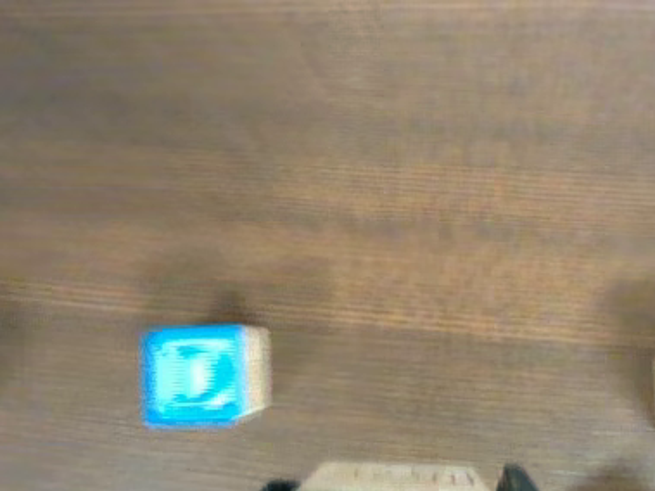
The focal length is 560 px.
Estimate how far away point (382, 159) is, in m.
0.207
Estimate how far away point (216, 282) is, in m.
0.210
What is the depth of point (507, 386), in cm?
19.9
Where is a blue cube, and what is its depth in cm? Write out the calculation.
Pixel: (204, 362)
Opposite edges: (206, 325), (206, 426)
Span in the image = 426 - 325 = 101 px
Physical span ~ 3.2 cm
Distance = focal length * physical span / span in the image = 560 * 3.2 / 101 = 17.7 cm
